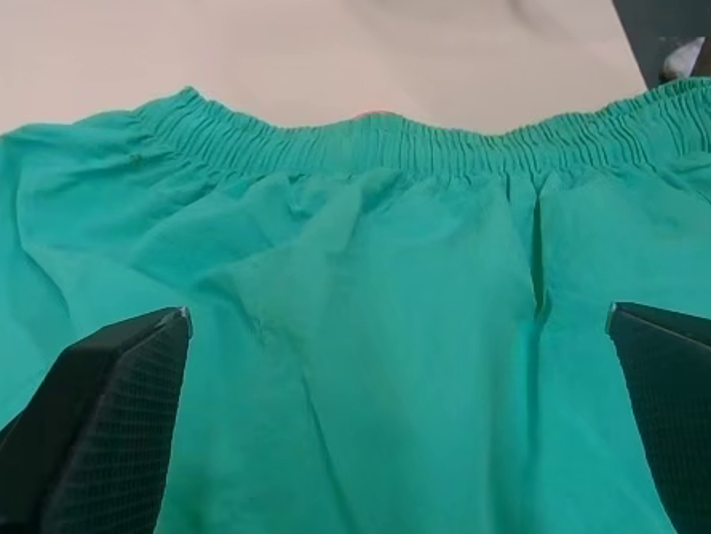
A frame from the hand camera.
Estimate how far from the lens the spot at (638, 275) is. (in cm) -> around 18.3 cm
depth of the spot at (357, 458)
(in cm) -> around 15.6 cm
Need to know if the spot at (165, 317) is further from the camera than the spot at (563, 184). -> no
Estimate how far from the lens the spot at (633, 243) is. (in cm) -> around 19.1 cm
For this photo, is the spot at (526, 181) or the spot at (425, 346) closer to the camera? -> the spot at (425, 346)
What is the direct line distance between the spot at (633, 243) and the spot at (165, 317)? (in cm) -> around 14.8 cm
